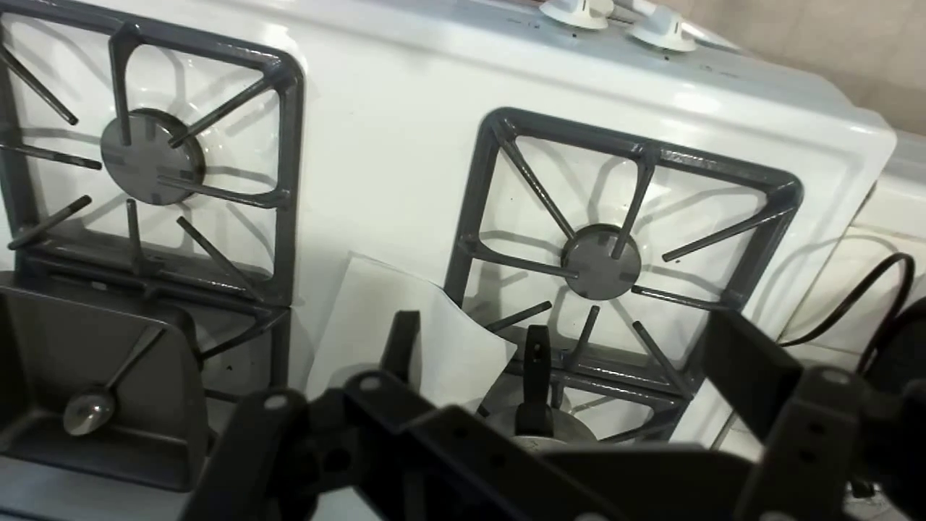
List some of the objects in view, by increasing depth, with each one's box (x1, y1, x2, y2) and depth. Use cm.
- black cable: [779, 253, 915, 373], 44.8 cm
- white gas stove: [2, 0, 895, 393], 45.3 cm
- metal pot lid: [486, 407, 597, 444], 48.6 cm
- white paper: [305, 256, 516, 412], 48.7 cm
- dark metal baking pan: [0, 272, 208, 491], 53.5 cm
- metal spoon: [62, 327, 163, 436], 55.4 cm

